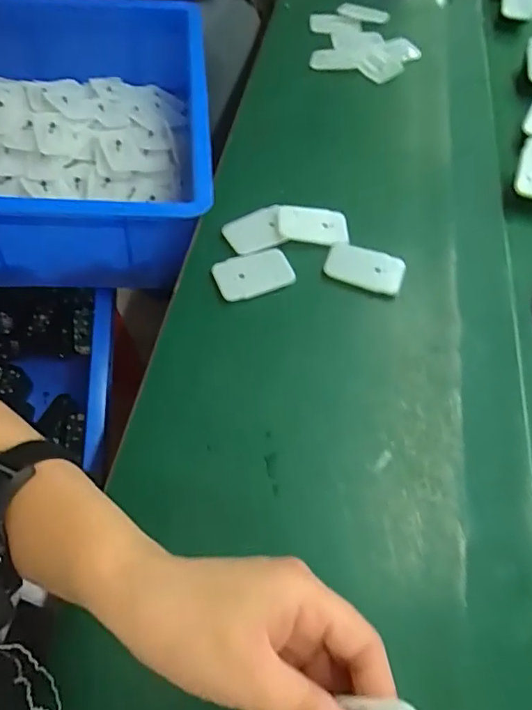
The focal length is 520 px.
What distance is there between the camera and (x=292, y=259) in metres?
0.476

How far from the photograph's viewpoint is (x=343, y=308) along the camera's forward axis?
1.483 feet

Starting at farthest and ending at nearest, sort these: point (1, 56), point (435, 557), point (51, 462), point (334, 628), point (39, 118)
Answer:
point (1, 56), point (39, 118), point (435, 557), point (51, 462), point (334, 628)

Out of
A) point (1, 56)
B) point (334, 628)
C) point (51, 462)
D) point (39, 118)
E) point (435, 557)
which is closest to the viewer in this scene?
point (334, 628)

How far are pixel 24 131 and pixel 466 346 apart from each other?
55.3 cm

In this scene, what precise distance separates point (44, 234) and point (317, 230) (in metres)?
0.280

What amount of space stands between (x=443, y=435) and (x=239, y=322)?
7.15 inches

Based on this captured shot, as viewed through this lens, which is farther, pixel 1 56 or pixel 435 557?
pixel 1 56

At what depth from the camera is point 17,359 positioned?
0.677 metres

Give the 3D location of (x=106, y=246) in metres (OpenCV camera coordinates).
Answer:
(-0.173, -0.118, 0.550)

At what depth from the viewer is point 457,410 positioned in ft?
1.350

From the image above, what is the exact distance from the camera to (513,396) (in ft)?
1.349

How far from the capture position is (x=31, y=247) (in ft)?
1.772

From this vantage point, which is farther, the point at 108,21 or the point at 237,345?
the point at 108,21

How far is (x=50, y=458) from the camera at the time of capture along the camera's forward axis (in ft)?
0.948

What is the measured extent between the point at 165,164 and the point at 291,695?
22.84 inches

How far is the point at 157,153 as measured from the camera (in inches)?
25.08

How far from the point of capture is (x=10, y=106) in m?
0.609

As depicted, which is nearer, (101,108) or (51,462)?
(51,462)

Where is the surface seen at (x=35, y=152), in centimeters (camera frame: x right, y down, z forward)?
(-27.3, -24.1, 59.2)

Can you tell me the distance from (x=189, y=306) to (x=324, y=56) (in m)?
0.393

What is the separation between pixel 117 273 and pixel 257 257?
0.658 ft

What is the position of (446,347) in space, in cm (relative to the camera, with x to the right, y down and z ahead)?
(15.0, -0.7, 44.3)
